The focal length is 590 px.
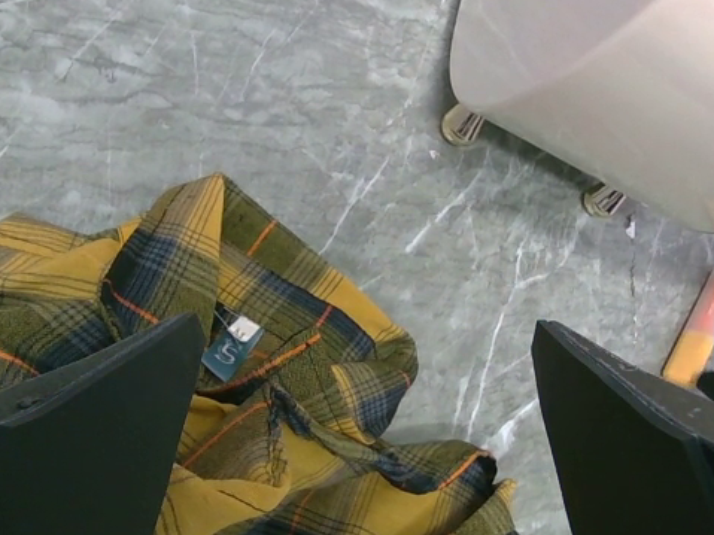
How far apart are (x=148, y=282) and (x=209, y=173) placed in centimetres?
8.2

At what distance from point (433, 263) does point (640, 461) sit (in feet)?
0.890

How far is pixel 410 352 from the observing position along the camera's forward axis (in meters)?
0.312

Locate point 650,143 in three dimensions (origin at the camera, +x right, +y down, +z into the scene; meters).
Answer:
(0.137, -0.058, 0.264)

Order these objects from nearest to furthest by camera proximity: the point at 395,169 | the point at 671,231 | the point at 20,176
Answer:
the point at 20,176 < the point at 395,169 < the point at 671,231

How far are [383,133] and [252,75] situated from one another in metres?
0.083

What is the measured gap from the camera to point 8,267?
0.799ft

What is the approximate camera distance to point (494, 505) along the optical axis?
0.297 meters

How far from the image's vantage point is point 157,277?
0.249 metres

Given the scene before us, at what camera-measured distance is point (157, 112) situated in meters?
0.300

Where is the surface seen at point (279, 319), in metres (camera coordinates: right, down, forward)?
(-0.037, 0.025, 0.282)

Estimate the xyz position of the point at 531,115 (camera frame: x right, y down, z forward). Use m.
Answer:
(0.084, -0.073, 0.276)

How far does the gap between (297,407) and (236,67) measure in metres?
0.191

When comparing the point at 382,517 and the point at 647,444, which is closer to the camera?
the point at 647,444

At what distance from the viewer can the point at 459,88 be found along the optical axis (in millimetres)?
328

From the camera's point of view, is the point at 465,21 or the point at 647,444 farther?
the point at 465,21

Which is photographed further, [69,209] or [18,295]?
[69,209]

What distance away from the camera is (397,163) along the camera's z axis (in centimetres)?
35.4

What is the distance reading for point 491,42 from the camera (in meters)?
0.309

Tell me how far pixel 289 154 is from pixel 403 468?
0.578 ft

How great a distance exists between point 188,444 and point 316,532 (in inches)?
3.79

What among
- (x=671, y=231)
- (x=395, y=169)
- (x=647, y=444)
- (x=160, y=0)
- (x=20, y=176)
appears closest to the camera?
(x=647, y=444)

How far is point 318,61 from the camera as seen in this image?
0.341 m
